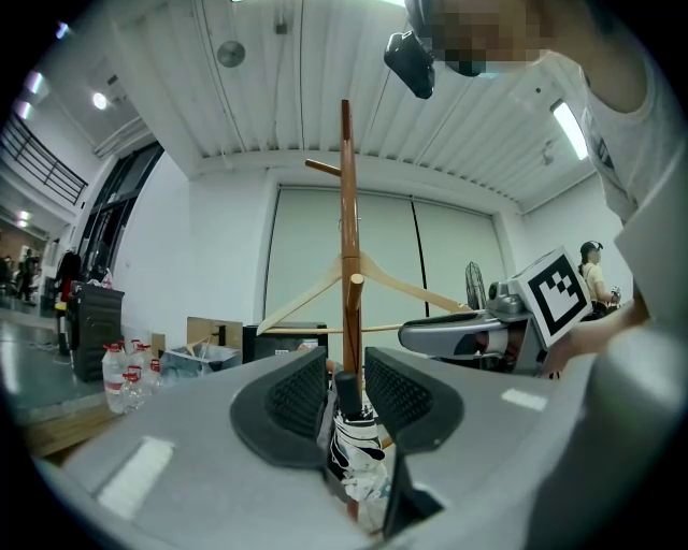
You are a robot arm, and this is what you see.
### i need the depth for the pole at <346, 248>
27.4 cm

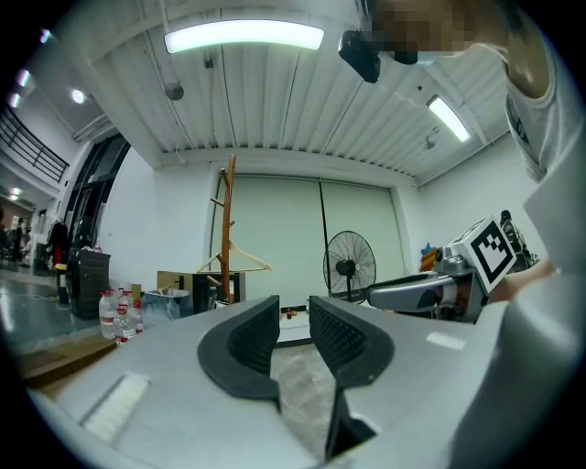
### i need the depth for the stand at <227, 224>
60.3 cm

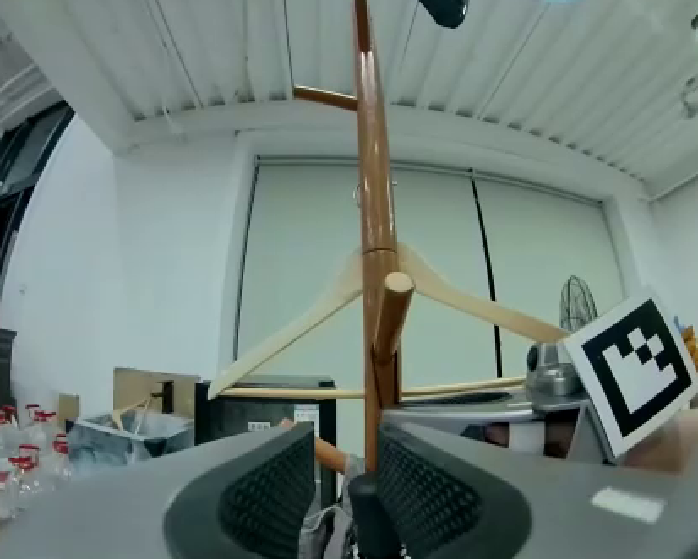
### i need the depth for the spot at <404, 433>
8.9 cm

